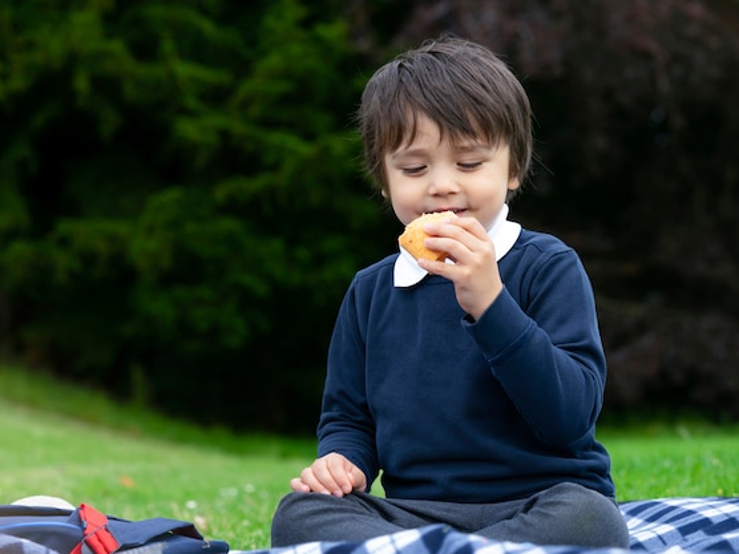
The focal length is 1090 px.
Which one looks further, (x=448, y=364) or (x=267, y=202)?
(x=267, y=202)

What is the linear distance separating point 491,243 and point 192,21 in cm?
1207

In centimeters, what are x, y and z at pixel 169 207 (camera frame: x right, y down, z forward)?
(-244, -84, 1324)

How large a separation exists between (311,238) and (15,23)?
4.87m

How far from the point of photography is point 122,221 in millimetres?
13683

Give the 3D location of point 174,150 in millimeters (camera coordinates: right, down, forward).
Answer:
(-2551, -1654, 14238)

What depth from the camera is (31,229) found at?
48.3ft

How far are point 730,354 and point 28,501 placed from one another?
1115cm

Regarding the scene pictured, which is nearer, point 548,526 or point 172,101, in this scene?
point 548,526

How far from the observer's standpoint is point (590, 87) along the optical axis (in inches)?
501

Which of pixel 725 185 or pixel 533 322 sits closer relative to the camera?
pixel 533 322

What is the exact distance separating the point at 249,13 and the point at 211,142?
7.97 feet

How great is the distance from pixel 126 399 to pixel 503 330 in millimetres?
13380

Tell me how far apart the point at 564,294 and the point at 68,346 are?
43.6 feet

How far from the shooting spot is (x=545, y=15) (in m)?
12.3

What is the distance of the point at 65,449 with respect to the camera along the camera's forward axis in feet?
34.2

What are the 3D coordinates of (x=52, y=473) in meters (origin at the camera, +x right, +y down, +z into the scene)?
(-2.31, 1.43, 7.90)

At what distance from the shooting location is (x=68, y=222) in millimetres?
13750

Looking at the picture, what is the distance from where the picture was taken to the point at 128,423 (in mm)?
13621

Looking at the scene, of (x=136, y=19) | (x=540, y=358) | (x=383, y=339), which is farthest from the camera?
(x=136, y=19)

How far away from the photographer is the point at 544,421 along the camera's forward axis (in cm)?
250

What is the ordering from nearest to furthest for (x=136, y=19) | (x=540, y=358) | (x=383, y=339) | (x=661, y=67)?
(x=540, y=358), (x=383, y=339), (x=661, y=67), (x=136, y=19)

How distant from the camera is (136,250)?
13023 mm
